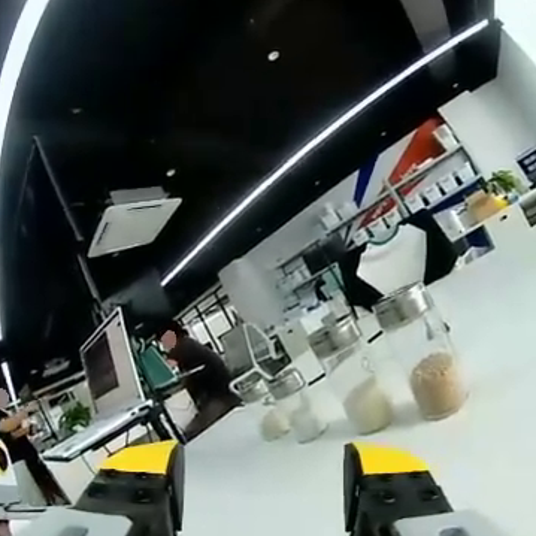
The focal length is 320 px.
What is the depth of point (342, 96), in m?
3.224
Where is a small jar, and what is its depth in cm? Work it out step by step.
Position in the image: (338, 345)
Opposite edges: (333, 388), (374, 366)
Span in the image = √((374 − 333)² + (388 − 366)²) = 47 px
Physical span ≈ 4.7 cm
Distance = focal length × physical span ÷ span in the image = 320 × 4.7 ÷ 47 = 32.0 cm
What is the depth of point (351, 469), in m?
0.081
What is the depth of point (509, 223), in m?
1.910
